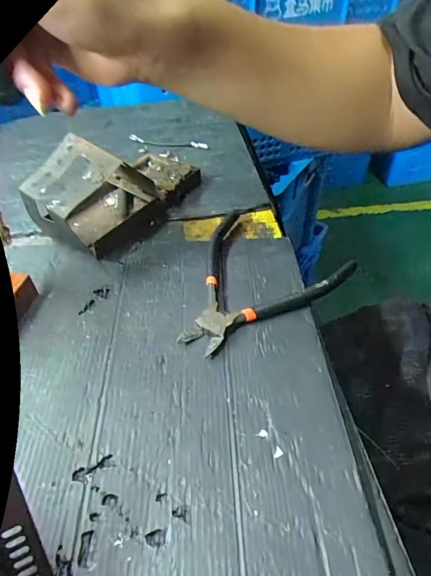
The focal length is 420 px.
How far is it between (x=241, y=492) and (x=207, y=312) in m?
0.125

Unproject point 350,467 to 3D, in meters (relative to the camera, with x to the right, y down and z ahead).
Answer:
(0.073, 0.098, 0.227)

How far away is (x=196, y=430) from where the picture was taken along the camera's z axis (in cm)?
24.6

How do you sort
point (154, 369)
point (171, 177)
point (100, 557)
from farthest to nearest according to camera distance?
point (171, 177)
point (154, 369)
point (100, 557)

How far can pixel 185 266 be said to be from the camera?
1.169 ft

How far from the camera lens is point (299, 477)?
22.3cm

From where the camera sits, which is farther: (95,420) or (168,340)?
(168,340)

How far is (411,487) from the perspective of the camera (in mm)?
312

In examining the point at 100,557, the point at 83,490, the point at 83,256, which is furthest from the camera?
the point at 83,256

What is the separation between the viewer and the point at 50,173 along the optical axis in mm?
348

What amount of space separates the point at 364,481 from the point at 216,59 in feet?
0.843

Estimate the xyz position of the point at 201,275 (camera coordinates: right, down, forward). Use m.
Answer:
(-0.012, -0.011, 0.347)

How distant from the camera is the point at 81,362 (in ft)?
0.935

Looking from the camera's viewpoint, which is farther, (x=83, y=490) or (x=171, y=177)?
(x=171, y=177)

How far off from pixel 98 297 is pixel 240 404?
14.6 cm

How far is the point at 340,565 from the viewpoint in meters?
0.193

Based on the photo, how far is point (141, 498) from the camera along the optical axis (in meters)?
0.219

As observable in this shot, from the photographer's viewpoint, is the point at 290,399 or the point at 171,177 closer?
the point at 290,399

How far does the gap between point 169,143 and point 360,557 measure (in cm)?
46.5

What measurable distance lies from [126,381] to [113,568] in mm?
105

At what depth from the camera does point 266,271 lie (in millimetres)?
353

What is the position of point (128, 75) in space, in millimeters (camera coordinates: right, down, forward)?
(-53, -129, 253)

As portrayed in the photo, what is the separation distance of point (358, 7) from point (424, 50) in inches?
16.73
